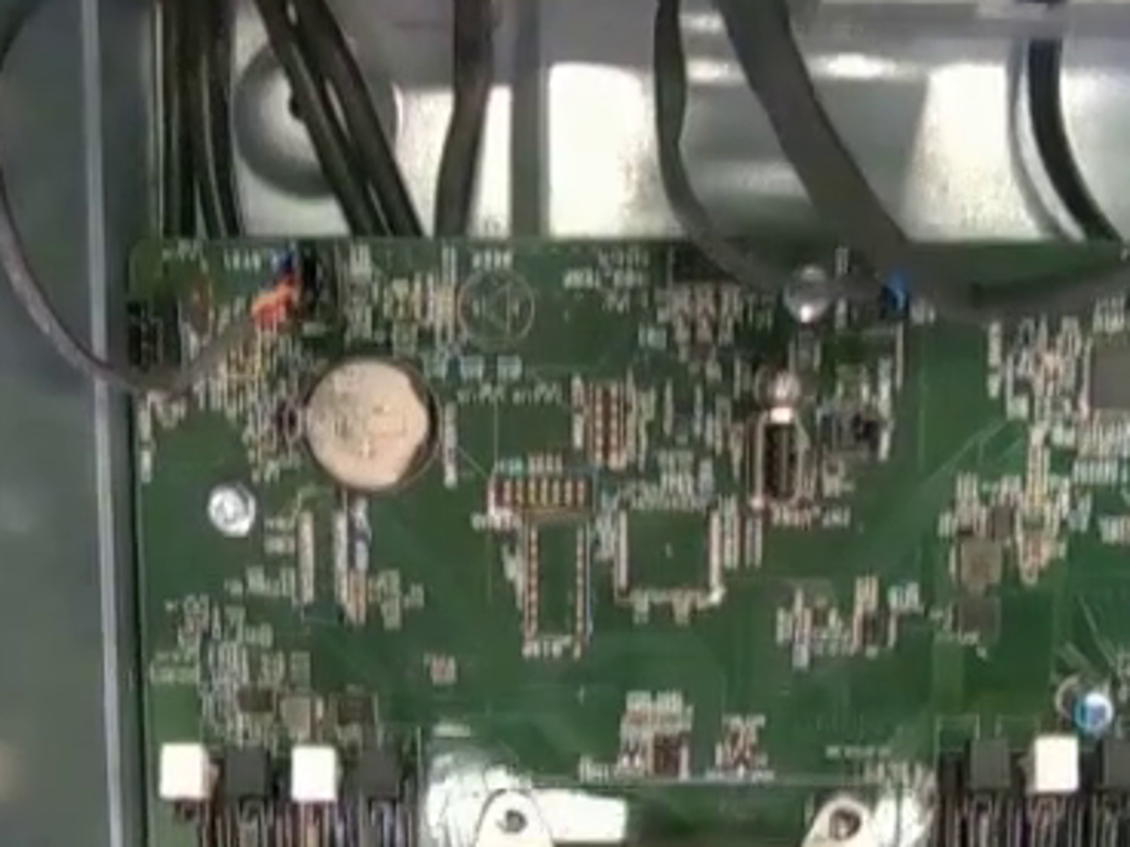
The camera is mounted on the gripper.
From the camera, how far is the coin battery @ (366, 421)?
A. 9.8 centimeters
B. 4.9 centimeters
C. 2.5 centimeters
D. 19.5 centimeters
D

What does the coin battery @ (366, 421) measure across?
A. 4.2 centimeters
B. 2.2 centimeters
B

